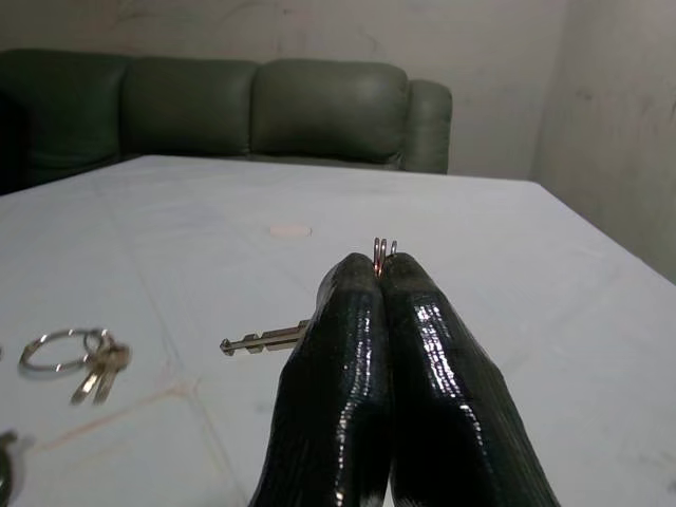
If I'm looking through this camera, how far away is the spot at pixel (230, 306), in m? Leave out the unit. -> 0.302
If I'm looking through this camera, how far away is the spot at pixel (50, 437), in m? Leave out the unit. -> 0.189
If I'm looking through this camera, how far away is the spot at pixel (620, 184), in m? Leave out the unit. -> 1.031
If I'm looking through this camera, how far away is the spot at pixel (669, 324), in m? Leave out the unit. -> 0.308
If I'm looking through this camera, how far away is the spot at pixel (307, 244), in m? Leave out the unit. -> 0.430
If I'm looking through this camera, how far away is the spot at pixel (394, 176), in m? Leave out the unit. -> 0.790
